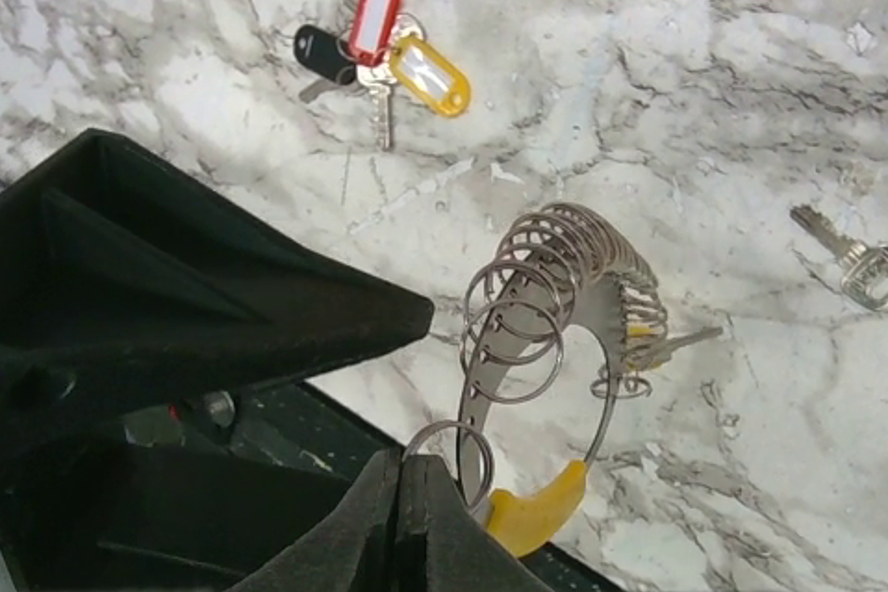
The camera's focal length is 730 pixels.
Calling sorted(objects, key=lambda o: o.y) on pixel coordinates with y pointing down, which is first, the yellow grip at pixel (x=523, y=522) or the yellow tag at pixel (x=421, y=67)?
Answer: The yellow tag
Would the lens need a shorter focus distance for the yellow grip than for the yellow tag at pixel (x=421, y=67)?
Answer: Yes
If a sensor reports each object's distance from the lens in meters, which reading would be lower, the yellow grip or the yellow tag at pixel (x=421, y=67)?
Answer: The yellow grip
